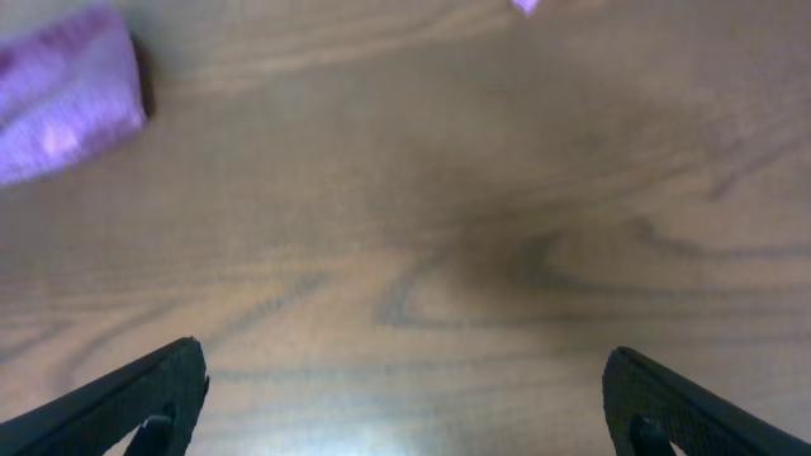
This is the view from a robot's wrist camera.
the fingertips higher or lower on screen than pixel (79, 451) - Higher.
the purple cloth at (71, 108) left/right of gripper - Left.
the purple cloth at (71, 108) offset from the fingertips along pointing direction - 25 cm.
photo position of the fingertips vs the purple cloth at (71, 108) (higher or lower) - Lower.
